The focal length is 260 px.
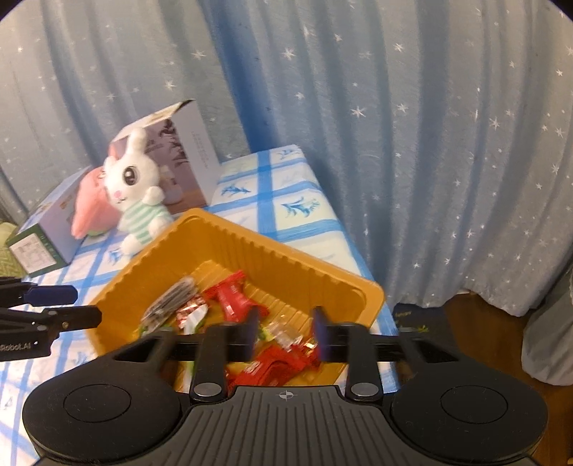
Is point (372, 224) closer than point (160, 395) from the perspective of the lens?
No

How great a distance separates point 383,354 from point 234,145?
0.620 m

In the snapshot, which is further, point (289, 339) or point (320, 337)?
point (289, 339)

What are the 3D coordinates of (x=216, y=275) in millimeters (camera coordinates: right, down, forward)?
(-90, 36, 343)

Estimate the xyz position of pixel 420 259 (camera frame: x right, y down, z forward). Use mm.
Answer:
(453, 39, 819)

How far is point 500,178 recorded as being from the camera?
0.551 meters

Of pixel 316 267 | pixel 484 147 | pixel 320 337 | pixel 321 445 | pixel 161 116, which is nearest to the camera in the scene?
pixel 321 445

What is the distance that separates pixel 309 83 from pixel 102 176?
48.4 centimetres

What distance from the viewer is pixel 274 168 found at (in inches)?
20.97

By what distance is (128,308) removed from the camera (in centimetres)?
29.5

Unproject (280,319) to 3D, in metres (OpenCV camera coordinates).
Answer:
(-0.005, 0.075, 0.276)

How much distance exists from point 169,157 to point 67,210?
33.2cm

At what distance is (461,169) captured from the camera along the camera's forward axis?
573 mm

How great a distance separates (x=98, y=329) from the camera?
246 mm

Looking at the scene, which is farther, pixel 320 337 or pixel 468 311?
pixel 468 311

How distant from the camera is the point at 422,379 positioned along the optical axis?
57 millimetres

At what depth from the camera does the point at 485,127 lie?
0.478 metres

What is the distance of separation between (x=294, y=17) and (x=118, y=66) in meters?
0.482

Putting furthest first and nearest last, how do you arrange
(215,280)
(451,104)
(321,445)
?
(451,104) > (215,280) > (321,445)

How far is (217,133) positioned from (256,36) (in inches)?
9.84

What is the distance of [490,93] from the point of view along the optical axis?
411 mm

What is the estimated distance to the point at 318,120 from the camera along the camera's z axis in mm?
555

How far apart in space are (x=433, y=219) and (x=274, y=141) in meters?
0.498
